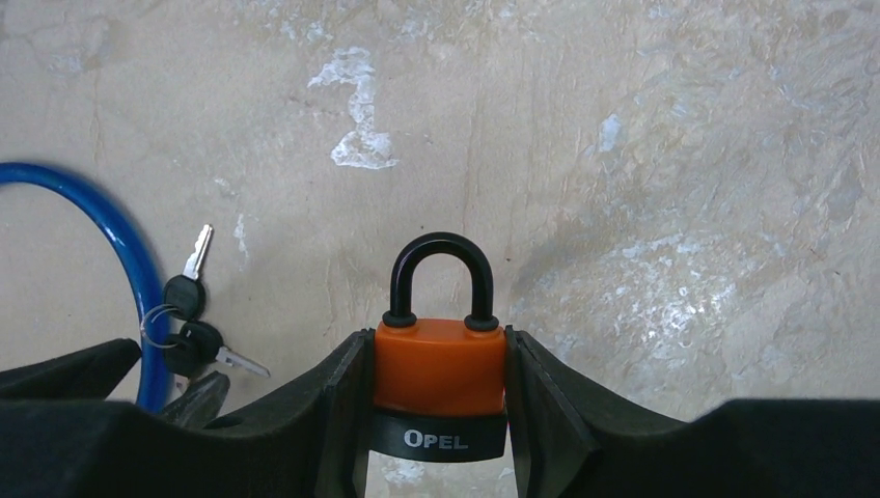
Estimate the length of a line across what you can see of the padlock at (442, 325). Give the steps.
Actual size ≈ 7.2 cm
Edge pixels: (438, 460), (445, 232)
Size in the image = √((445 - 438)² + (460 - 232)²) = 228 px
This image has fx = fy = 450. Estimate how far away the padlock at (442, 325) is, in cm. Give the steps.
Distance from the camera = focal length × actual size / size in the image = 450 × 7.2 / 228 = 14.2 cm
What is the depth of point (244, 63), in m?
0.222
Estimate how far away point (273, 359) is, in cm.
24.2
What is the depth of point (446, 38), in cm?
20.3
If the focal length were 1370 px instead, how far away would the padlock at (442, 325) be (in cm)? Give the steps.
Distance from the camera = focal length × actual size / size in the image = 1370 × 7.2 / 228 = 43.3 cm
